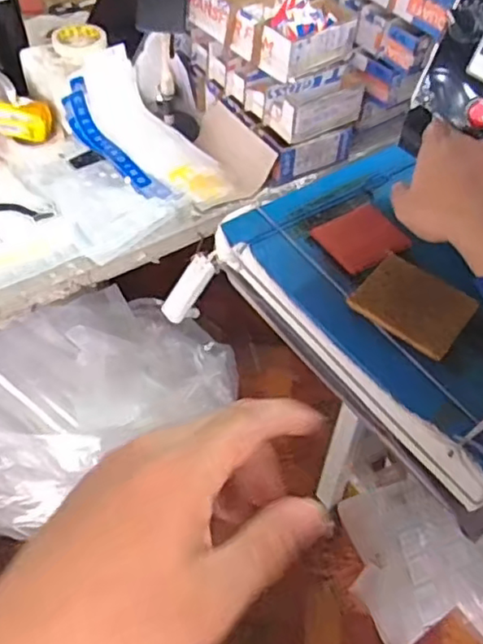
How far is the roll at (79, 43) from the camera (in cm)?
114.6
